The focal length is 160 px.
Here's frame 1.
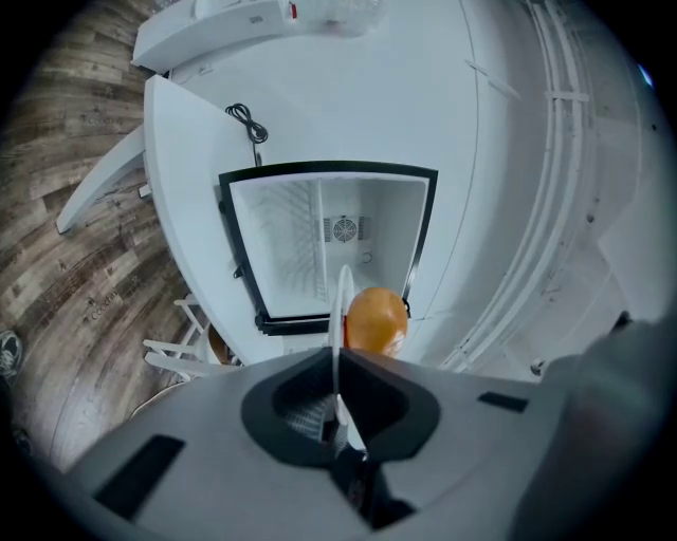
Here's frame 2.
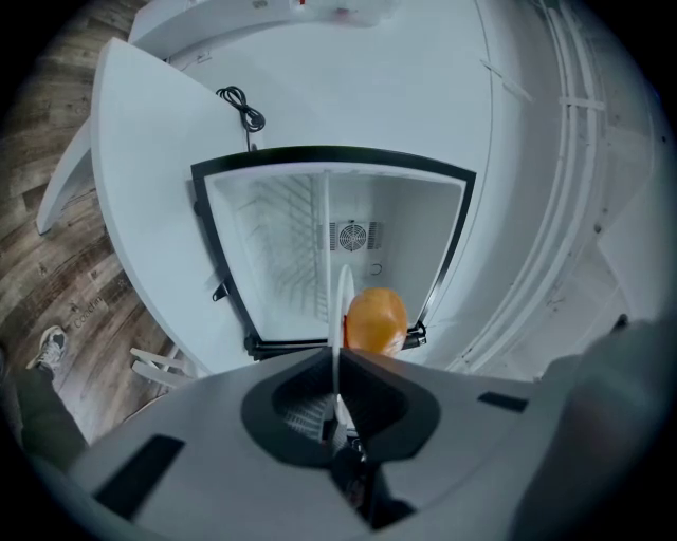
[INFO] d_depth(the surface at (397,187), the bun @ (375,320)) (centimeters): 26.7
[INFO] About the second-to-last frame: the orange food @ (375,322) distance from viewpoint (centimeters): 13.5
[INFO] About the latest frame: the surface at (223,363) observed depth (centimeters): 25.0
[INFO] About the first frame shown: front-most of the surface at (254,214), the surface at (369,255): surface at (254,214)
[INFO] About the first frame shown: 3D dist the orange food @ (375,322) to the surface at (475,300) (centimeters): 242.5
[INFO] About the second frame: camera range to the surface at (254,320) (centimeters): 33.0
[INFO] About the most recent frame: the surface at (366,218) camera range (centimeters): 44.5
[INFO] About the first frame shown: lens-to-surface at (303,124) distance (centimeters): 49.8
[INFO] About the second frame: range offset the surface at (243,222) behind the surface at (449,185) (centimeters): 5.1
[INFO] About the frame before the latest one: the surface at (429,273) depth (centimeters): 139.4
